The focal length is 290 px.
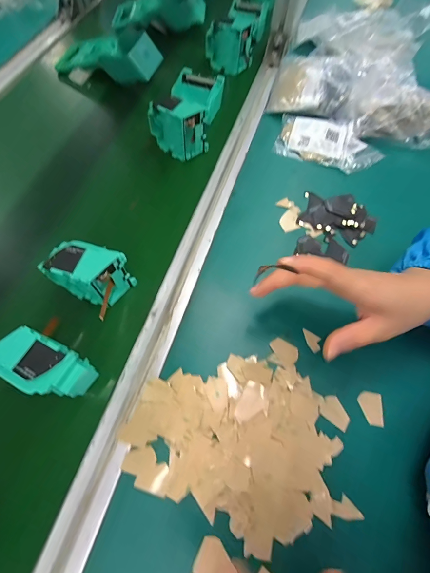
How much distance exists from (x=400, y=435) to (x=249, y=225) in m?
0.278

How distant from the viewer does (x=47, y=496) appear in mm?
390

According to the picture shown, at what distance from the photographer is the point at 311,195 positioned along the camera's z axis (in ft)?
1.348

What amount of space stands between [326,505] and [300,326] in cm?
16.3

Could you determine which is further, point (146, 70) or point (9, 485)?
point (146, 70)

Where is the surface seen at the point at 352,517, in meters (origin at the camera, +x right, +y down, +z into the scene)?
(0.121, 0.201, 0.268)

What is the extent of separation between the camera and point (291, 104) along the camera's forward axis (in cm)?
45.3

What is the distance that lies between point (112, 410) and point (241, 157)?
380 mm

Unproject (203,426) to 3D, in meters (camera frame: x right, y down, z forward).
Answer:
(-0.012, 0.132, 0.284)

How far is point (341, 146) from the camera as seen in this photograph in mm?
430

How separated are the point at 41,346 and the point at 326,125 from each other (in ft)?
1.549

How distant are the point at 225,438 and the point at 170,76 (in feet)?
2.093

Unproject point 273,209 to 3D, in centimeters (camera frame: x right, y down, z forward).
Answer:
(8.1, -10.8, 39.5)

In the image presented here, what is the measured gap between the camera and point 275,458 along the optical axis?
27.4 centimetres

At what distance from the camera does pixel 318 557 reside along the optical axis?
10.05 inches

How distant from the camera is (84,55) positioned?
0.505m

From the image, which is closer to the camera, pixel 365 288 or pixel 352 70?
pixel 365 288

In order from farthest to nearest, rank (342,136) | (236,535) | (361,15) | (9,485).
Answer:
(361,15)
(342,136)
(9,485)
(236,535)

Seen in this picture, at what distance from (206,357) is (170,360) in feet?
0.129

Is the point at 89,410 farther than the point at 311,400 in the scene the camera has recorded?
Yes

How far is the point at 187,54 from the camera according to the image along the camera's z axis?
57.6 centimetres

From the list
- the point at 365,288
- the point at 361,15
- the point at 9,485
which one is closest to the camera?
the point at 365,288

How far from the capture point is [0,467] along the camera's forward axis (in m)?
0.371
